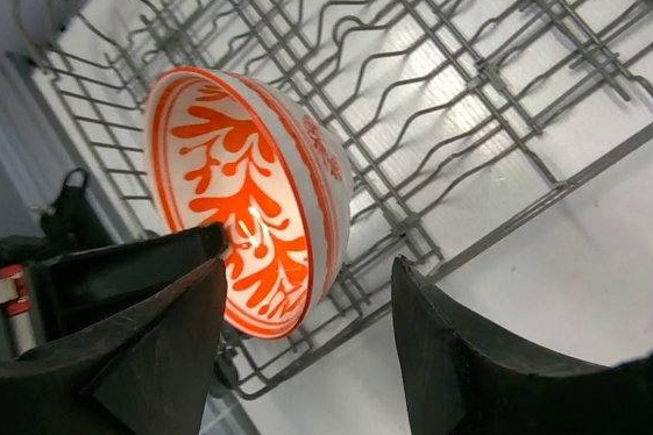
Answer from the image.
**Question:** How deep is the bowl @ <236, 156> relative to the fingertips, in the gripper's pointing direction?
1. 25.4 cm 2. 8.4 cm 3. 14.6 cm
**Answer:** 2

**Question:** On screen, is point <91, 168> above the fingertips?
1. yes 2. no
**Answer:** 1

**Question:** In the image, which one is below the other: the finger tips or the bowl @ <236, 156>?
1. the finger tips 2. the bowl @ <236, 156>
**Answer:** 1

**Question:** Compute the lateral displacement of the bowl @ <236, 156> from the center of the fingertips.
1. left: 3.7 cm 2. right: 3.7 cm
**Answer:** 1

